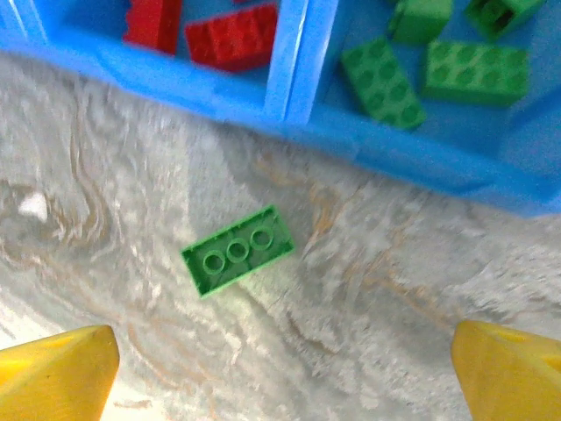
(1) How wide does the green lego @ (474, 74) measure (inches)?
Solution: Somewhere near 1.5 inches.
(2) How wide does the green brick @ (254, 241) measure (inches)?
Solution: Somewhere near 1.2 inches.
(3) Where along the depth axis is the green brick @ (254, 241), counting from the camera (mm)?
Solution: The depth is 210 millimeters.
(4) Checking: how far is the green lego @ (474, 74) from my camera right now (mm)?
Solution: About 217 millimeters.
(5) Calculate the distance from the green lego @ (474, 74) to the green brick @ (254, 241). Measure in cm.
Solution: I'd say 17.6 centimeters.
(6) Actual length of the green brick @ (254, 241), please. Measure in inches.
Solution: About 2.5 inches.
